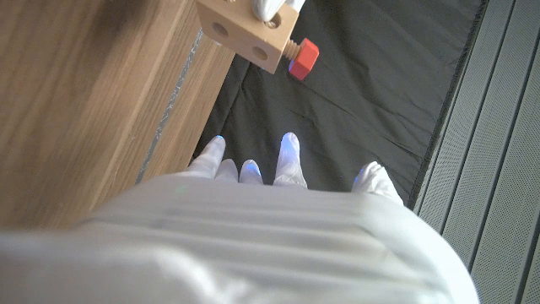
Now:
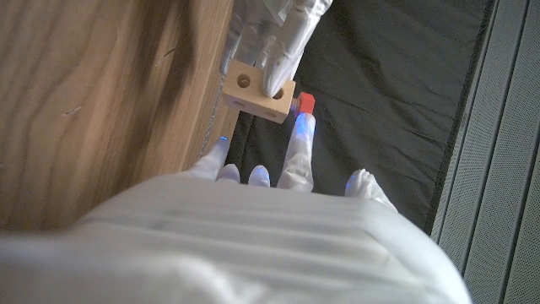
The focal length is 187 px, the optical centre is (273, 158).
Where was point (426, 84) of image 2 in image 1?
[410, 96]
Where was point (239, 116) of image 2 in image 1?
[217, 100]
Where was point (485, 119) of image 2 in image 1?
[457, 141]
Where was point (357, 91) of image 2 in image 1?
[344, 93]
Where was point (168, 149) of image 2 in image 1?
[99, 106]
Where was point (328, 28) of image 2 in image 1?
[321, 22]
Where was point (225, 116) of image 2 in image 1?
[198, 93]
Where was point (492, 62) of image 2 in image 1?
[467, 90]
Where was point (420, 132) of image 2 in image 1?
[401, 143]
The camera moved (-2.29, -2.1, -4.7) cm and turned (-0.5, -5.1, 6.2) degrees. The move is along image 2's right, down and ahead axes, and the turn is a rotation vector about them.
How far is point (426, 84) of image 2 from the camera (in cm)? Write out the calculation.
Match in image 1: (410, 96)
Lens distortion: small
With the camera's turn undone = (410, 96) rotated by (0.5, 5.1, -6.2) degrees = (430, 73)
Shift in y = 73 − 84 = -11 px
Pixels from centre = 73 − 158 = -85 px
Depth = (focal length × move down − pixels from centre × move ahead) ÷ shift = (187 × (-2.1) − (-85) × (-4.7)) ÷ (-11) = (-392.7 − 399.5) ÷ (-11) = -792.2 ÷ (-11) = 72.0 cm
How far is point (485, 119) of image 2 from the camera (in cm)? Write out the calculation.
Match in image 1: (457, 141)
Lens distortion: small
With the camera's turn undone = (457, 141) rotated by (0.5, 5.1, -6.2) degrees = (490, 115)
Shift in x = 490 − 485 = 5 px, too small to triangulate
Depth by eye ≈ 118.1 cm
